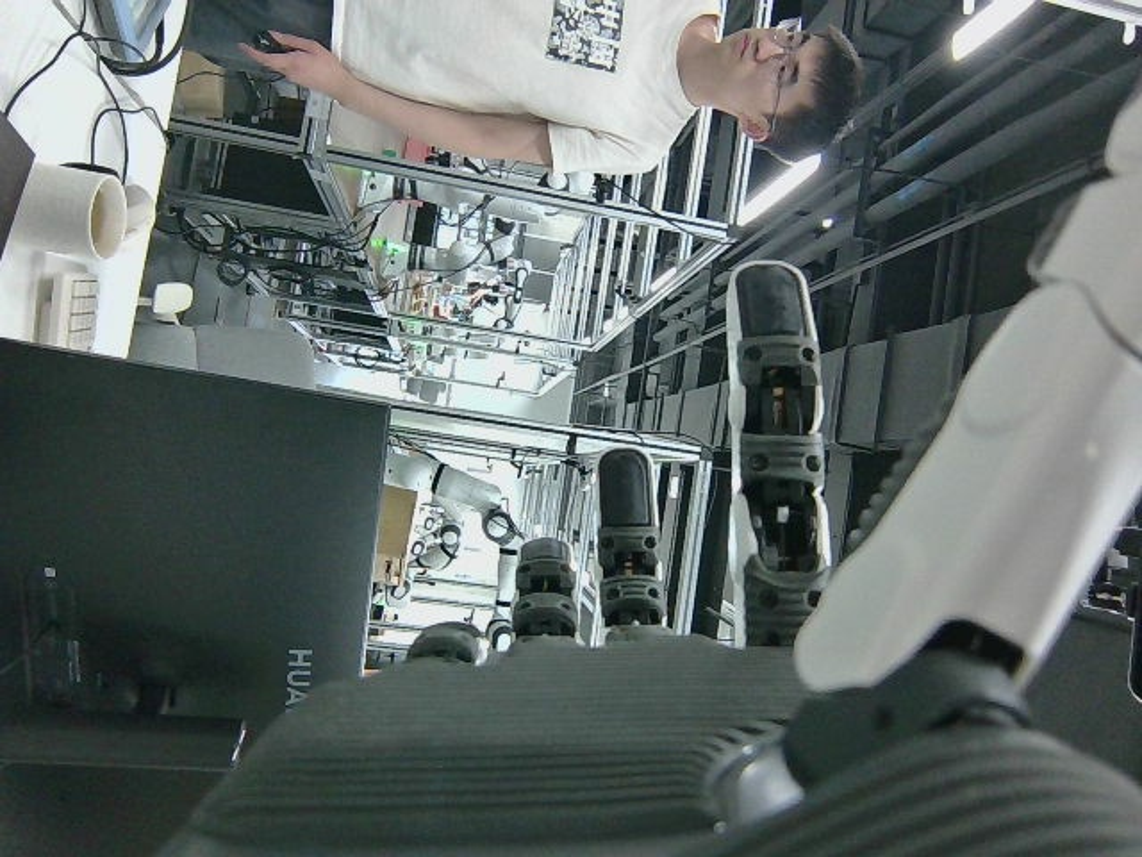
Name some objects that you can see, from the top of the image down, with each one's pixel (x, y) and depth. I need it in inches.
- black cable: [157, 61]; 40.3 in
- white cup: [86, 213]; 31.3 in
- white power strip: [66, 320]; 36.1 in
- black monitor: [209, 541]; 25.2 in

